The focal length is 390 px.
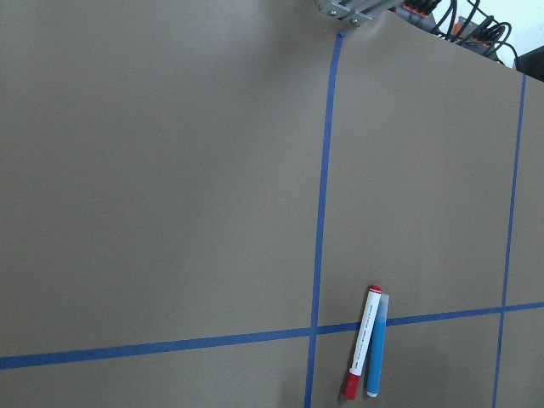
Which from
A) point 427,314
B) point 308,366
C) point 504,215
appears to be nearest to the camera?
point 308,366

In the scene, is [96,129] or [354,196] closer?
[96,129]

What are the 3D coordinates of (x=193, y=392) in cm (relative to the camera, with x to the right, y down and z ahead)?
(-8.0, 19.0, 40.1)

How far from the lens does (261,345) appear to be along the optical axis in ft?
1.433

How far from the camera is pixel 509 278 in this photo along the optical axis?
0.670 m

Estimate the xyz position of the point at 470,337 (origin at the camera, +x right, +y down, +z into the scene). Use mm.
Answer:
(315, 210, 625)

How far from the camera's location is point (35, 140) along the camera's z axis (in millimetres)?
322

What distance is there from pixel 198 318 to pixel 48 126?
224 mm

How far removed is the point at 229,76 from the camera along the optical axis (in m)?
0.403

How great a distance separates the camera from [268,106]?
426mm

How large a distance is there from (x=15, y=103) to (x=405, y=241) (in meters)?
0.468

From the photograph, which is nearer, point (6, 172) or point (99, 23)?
point (6, 172)

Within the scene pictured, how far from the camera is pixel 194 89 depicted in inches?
15.19

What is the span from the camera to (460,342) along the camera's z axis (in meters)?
0.612

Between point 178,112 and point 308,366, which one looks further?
point 308,366

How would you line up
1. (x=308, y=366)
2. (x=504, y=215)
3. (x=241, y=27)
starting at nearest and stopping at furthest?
1. (x=241, y=27)
2. (x=308, y=366)
3. (x=504, y=215)

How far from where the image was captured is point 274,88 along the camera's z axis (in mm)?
429

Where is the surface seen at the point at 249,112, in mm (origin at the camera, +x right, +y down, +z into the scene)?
(-24, -98, 416)

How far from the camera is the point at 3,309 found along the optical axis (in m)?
0.317

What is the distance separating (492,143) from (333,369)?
0.431m

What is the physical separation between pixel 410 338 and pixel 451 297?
3.87 inches

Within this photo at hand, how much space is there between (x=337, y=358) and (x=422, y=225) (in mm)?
218

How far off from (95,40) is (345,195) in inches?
12.27
